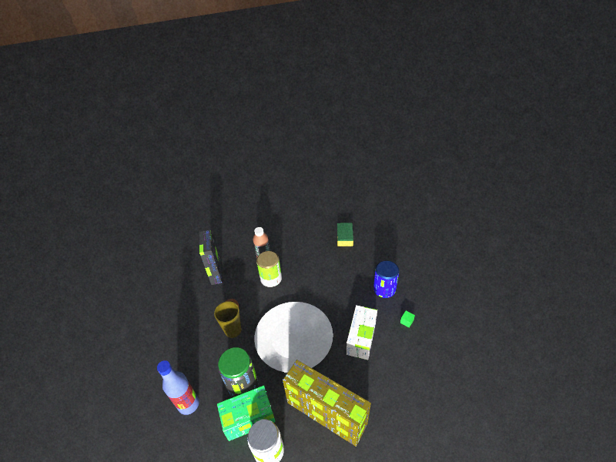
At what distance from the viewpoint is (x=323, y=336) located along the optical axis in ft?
4.144

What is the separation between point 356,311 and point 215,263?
481 millimetres

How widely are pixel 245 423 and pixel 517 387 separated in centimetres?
74.3

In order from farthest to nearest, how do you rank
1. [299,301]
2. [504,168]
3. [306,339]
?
[504,168], [299,301], [306,339]

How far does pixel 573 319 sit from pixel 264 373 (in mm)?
956

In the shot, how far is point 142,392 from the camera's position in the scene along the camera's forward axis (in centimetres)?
118.3

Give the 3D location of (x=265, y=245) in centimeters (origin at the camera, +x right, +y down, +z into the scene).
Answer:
(-14.9, 5.0, 144.4)

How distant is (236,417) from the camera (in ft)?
3.441

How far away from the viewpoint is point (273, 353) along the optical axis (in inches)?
48.78

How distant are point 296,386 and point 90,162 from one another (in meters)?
1.549

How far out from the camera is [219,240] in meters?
1.575

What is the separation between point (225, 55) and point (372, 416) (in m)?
2.392

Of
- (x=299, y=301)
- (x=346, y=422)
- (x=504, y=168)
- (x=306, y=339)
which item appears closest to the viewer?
(x=346, y=422)

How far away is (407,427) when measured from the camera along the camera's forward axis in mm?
1084

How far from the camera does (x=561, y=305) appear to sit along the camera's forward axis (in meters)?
1.312

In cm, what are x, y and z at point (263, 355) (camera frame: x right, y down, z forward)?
(-13.1, 36.7, 122.4)

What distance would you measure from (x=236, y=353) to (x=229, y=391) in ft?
0.419

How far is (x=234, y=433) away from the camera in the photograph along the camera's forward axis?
3.486ft

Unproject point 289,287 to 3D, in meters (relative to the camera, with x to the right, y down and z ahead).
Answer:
(-0.064, 0.193, 1.410)

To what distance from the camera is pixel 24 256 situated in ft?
5.145

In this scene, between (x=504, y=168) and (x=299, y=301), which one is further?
(x=504, y=168)

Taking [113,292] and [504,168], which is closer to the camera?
[113,292]

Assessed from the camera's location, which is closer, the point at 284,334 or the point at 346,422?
the point at 346,422
